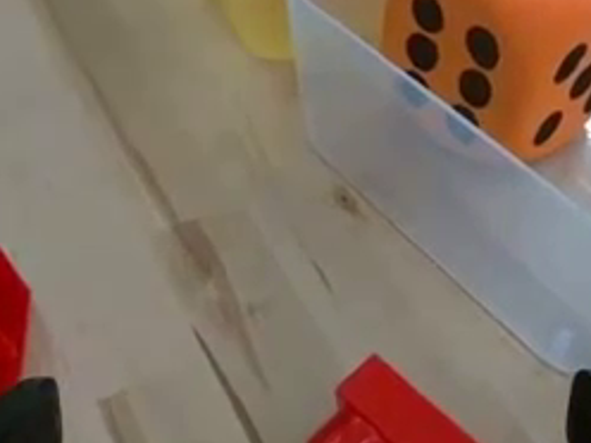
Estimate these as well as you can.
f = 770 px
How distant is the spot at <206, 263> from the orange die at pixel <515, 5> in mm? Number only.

152

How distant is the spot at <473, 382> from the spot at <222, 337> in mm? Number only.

94

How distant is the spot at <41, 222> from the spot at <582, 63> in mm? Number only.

229

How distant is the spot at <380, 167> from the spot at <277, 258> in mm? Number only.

55

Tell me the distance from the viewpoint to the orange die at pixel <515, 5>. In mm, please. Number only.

288

